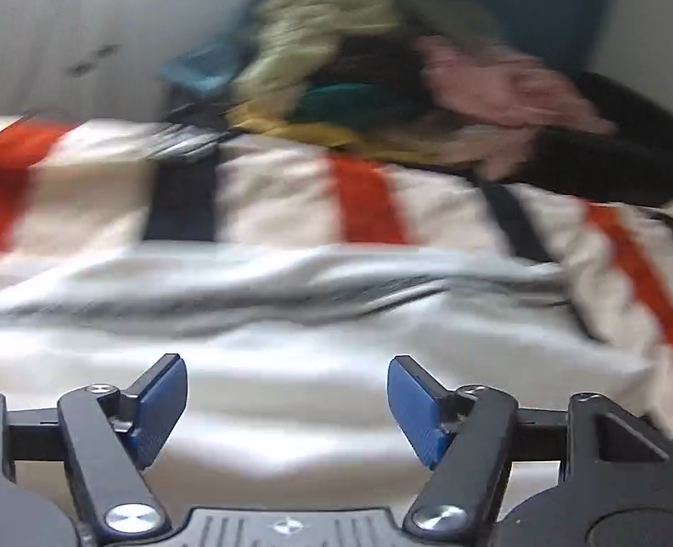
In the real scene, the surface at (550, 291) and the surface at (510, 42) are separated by 153 centimeters, point to point.
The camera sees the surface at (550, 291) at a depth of 56 centimeters.
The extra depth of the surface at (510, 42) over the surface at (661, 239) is 100 centimeters.
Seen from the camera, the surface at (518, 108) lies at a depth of 130 centimeters.
